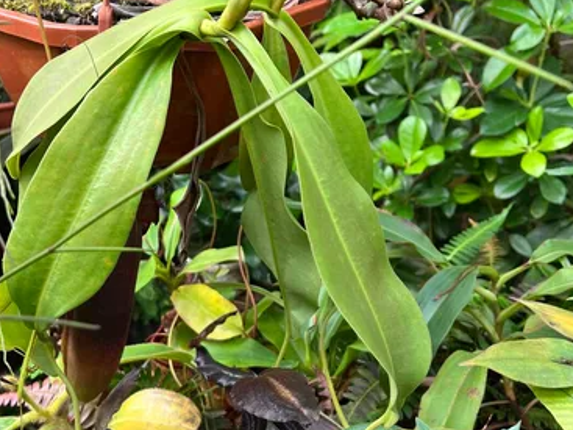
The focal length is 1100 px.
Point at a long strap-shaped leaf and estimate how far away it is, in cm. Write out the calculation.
Pixel: (347, 236)
Opposite edges: (241, 27), (412, 387)
Size in pixels = √((412 - 241)² + (387 - 27)²) = 399 px
Physical size ≈ 24.3 cm
Distance from the camera = focal length × physical size / size in pixels = 1100 × 24.3 / 399 = 67.0 cm
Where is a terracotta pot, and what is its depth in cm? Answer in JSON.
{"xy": [189, 78], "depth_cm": 73.3}
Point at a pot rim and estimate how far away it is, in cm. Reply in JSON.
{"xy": [85, 33], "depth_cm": 72.1}
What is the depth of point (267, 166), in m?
0.726
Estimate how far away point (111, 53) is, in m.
0.673
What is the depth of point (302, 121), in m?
0.659
